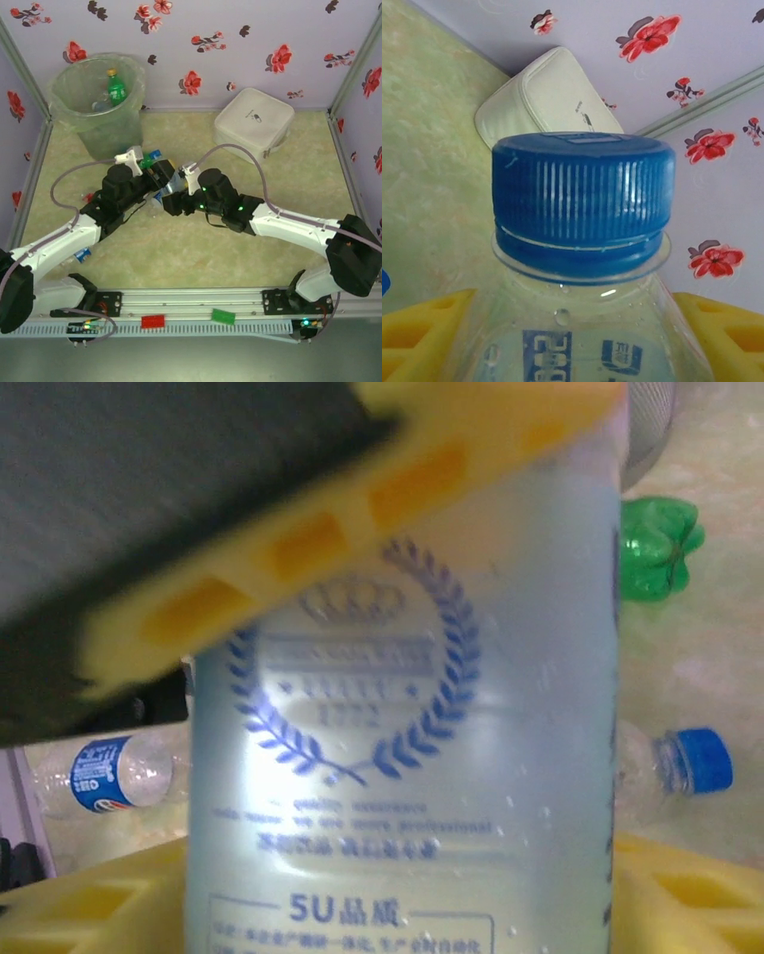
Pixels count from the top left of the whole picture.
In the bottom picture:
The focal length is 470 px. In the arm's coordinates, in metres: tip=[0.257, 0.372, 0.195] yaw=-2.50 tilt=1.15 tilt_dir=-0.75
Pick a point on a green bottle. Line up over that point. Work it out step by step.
Green bottle: at (660, 548)
Spot straight below the gripper: (394, 850)
Gap right in the image ≈ 0.117 m
Gap up in the image ≈ 0.181 m
Image right, in the arm's axes = (cos(yaw), sin(yaw)) = (cos(-2.50), sin(-2.50)) = (-0.801, -0.598)
Image up, in the arm's axes = (-sin(yaw), cos(yaw)) = (0.598, -0.801)
Move = gap right × image right + gap up × image up = 0.117 × (-0.801, -0.598) + 0.181 × (0.598, -0.801) = (0.015, -0.215) m
Target = tip + move = (0.257, 0.372) + (0.015, -0.215) = (0.272, 0.157) m
Length of the move = √(0.015² + (-0.215)²) = 0.216 m
Lined up before moving (within 0.02 m)? 0.216 ≥ 0.02, so no
